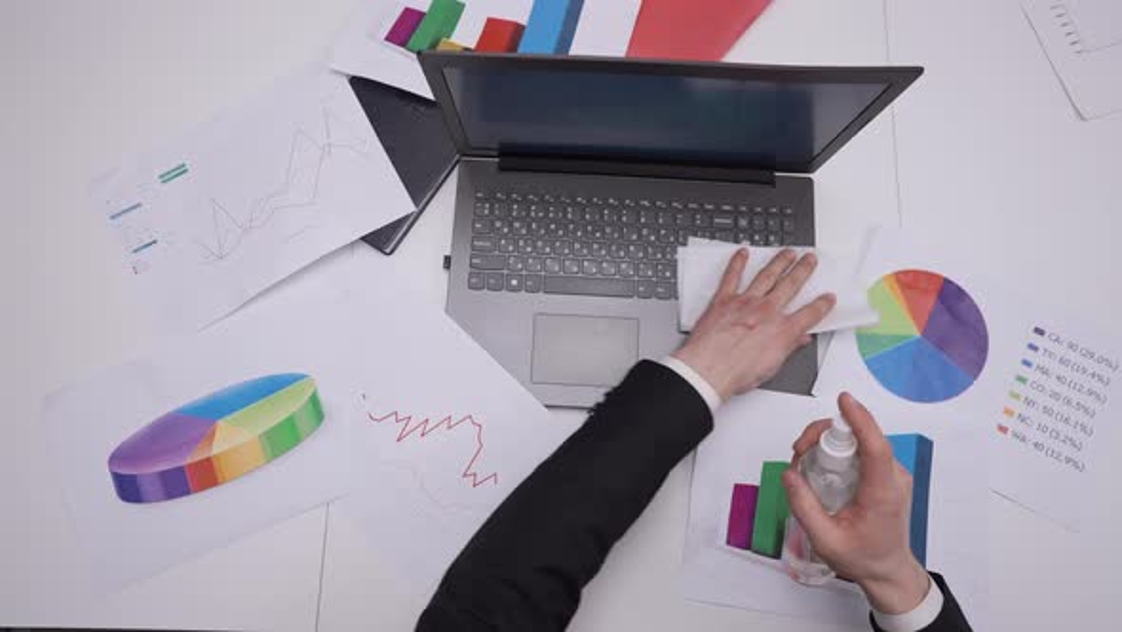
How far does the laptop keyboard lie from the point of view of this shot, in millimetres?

786 mm

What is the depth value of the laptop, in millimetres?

794 mm

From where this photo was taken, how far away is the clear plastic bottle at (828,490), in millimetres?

646 mm

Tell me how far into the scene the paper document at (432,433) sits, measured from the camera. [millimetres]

744 mm

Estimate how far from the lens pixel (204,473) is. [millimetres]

722 mm

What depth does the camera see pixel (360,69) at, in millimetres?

832 mm

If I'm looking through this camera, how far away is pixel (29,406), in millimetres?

756 mm

